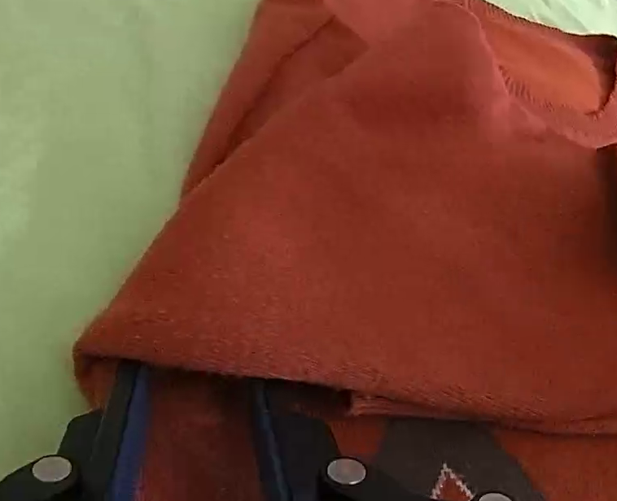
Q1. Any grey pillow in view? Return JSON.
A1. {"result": false}

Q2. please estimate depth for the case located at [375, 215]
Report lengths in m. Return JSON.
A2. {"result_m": null}

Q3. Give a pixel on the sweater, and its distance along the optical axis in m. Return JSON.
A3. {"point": [451, 221], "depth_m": 0.153}

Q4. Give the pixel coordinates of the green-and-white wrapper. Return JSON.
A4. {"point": null}

